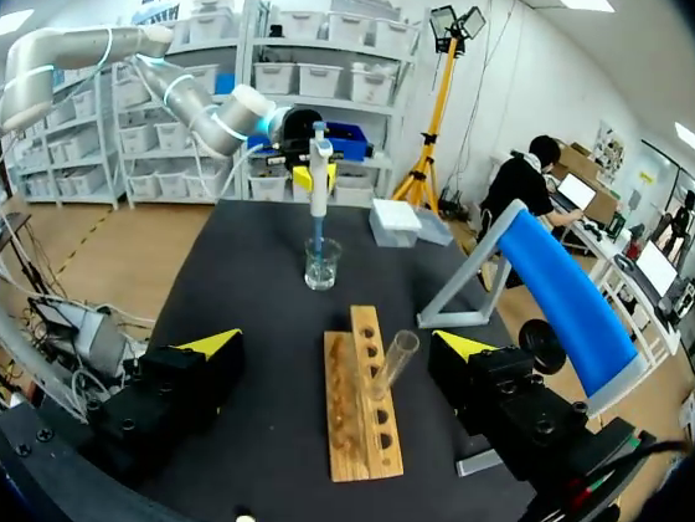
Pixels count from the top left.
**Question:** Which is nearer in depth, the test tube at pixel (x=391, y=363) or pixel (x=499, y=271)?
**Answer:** The test tube at pixel (x=391, y=363).

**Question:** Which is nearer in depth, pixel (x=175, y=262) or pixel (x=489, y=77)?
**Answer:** Pixel (x=175, y=262).

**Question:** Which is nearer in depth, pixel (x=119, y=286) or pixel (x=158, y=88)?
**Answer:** Pixel (x=158, y=88).

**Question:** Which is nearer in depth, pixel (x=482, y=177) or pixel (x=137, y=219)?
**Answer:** Pixel (x=137, y=219).

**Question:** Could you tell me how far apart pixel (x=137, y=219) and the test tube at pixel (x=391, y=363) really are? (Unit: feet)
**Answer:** 7.8ft.

